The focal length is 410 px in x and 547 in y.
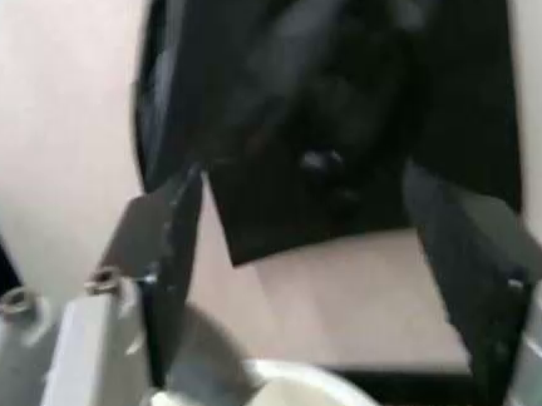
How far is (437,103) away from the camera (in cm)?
35.7

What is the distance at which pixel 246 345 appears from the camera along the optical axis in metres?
0.597

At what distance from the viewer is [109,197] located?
1.826 feet

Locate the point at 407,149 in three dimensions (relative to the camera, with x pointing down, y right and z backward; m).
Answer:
(-0.037, 0.126, -0.380)

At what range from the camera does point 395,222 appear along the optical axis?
41.0cm

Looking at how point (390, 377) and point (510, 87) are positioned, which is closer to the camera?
point (510, 87)

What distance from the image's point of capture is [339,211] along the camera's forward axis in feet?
1.375

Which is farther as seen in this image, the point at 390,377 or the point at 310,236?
the point at 390,377

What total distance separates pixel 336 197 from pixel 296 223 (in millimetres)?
52

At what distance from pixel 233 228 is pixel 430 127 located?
22.3 centimetres

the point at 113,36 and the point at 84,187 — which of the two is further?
the point at 84,187

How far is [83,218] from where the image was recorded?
587 millimetres

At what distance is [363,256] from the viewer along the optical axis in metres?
0.485

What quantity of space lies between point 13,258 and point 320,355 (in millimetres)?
520

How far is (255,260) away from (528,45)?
30.9 cm

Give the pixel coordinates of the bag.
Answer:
(328,73)

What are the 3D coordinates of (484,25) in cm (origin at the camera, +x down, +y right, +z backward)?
(-10.7, 17.2, -32.7)

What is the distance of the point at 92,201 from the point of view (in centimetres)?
56.8
